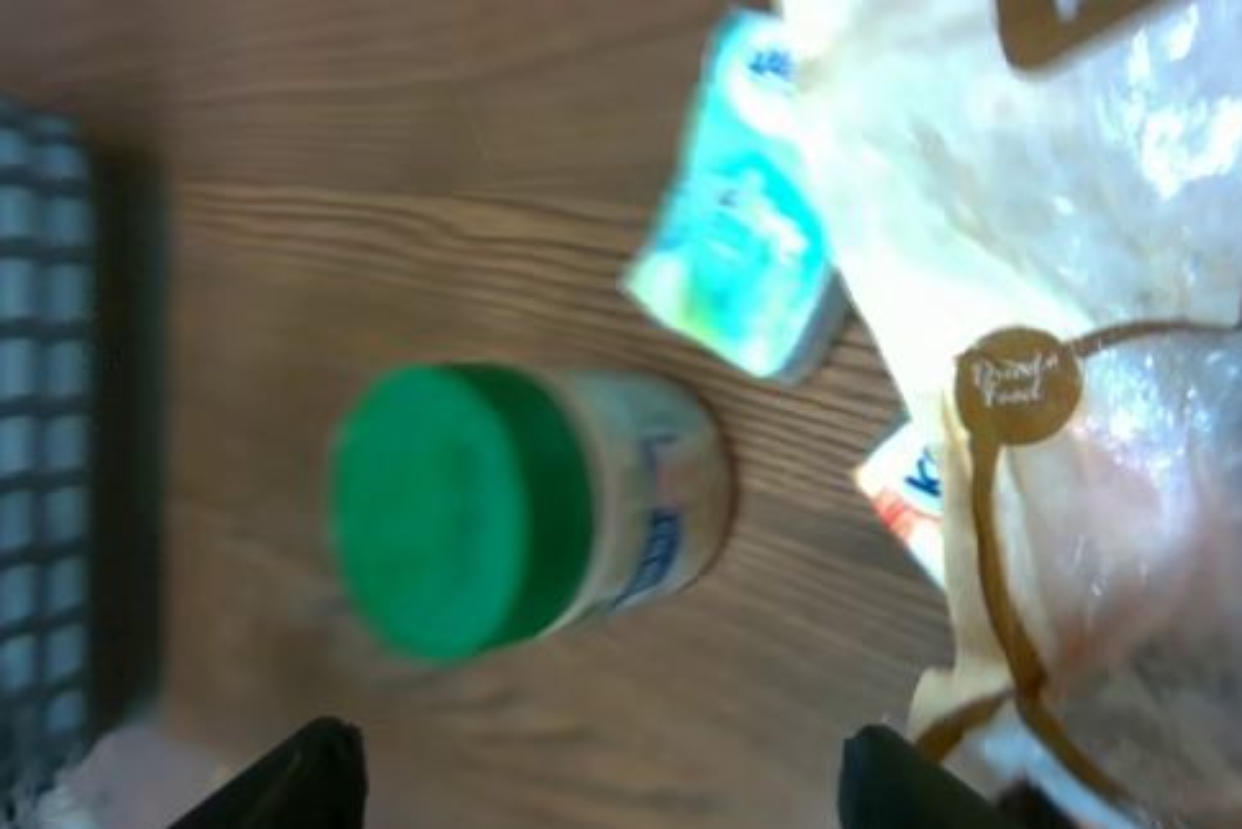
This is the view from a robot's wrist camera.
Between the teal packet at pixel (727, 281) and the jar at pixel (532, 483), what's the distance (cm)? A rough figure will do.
7 cm
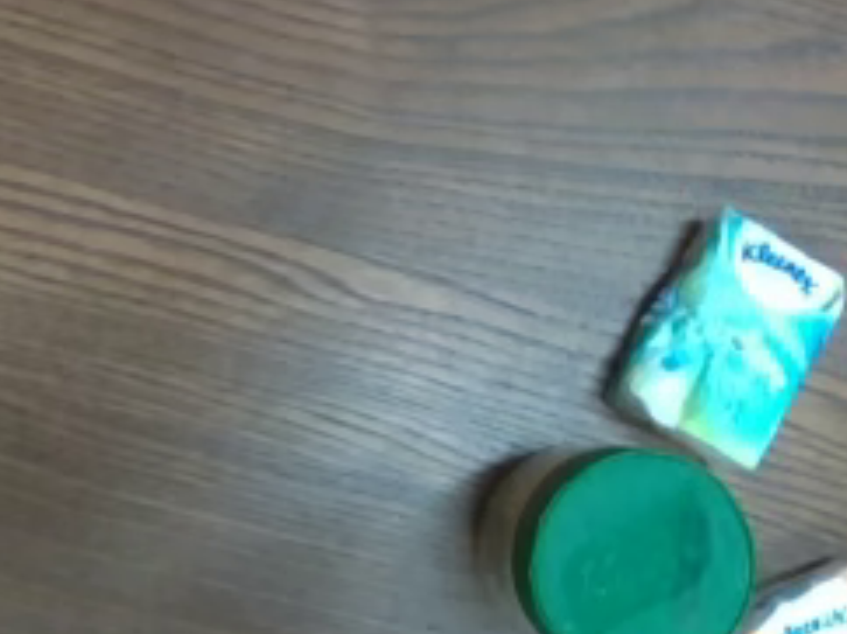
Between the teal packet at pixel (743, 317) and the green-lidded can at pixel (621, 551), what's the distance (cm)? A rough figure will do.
11 cm
